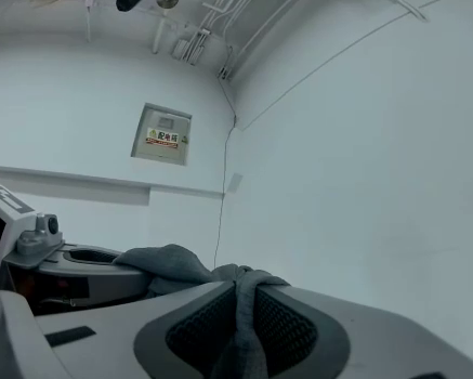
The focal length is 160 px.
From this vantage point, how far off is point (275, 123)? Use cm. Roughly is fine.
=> Approx. 123 cm.
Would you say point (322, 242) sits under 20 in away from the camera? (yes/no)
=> No.
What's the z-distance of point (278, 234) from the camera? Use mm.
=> Approx. 1042 mm.
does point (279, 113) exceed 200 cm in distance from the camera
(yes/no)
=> No.
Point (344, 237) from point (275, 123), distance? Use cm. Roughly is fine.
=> Approx. 96 cm.
